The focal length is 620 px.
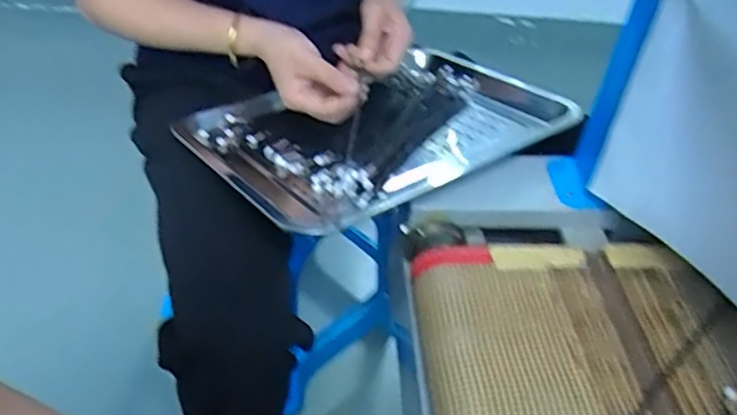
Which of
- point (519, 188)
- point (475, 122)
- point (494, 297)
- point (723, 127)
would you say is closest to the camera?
point (723, 127)

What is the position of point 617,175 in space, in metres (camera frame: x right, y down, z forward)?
(0.242, -0.032, 0.607)

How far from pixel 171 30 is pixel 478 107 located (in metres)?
0.39

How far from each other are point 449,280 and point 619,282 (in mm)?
160

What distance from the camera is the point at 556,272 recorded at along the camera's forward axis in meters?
0.58

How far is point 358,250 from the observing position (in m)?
1.33

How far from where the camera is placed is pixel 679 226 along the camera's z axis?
1.820ft

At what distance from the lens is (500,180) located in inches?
25.01

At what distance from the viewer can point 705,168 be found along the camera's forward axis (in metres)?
0.52

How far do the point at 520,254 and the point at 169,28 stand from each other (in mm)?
482

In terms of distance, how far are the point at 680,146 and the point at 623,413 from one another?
23.0cm

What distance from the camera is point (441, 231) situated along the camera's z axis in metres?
0.62

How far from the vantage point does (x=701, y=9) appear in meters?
0.49

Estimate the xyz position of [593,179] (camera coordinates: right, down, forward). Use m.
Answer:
(0.227, -0.028, 0.628)

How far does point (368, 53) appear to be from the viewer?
0.75m

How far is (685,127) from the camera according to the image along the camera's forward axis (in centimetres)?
52.3

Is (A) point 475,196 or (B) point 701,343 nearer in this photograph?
(B) point 701,343

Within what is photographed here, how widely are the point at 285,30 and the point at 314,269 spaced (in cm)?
77.5

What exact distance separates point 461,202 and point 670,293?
209mm

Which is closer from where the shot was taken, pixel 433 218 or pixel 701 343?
pixel 701 343

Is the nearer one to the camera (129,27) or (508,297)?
(508,297)

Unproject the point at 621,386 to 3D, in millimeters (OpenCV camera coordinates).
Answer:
(200, 142, 495)

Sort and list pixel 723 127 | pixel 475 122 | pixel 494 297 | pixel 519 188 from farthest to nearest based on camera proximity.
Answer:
pixel 475 122 > pixel 519 188 > pixel 494 297 > pixel 723 127
